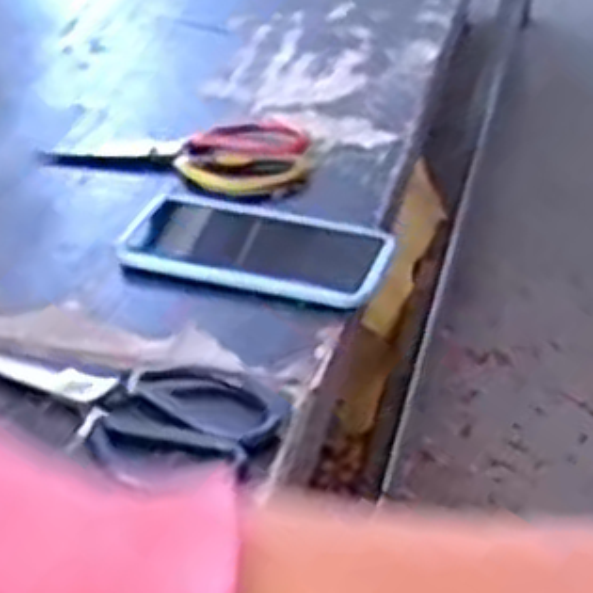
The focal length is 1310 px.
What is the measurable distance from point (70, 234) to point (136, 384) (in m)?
0.194

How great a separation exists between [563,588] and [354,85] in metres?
0.726

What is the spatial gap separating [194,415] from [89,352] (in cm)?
8.8

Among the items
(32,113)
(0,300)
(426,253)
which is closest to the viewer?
(0,300)

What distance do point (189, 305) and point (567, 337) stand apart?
876 mm

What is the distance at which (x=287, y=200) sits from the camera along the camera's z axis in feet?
2.994

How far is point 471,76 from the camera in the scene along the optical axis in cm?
181.7

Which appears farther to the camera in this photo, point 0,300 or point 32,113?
point 32,113

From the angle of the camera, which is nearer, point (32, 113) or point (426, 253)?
point (32, 113)

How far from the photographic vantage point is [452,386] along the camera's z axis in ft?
5.111

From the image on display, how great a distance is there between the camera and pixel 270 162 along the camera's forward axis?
3.121 ft

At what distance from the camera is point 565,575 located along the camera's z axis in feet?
1.244

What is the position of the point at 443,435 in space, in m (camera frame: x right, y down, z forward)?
(0.167, 0.158, 1.483)

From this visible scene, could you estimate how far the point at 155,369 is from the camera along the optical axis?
746 millimetres

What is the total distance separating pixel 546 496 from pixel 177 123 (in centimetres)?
65.5

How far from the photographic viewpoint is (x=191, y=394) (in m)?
0.725

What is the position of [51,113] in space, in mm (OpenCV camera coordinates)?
(-195, -145, 1065)

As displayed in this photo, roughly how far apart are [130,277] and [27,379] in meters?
0.121

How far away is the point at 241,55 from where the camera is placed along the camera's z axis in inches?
43.19

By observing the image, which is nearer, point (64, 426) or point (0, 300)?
point (64, 426)

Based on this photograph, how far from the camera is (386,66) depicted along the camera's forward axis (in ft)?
3.520

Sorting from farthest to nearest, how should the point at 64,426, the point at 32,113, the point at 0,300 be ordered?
the point at 32,113
the point at 0,300
the point at 64,426

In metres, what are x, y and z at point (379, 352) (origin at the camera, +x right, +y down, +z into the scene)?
(0.092, 0.063, 1.450)
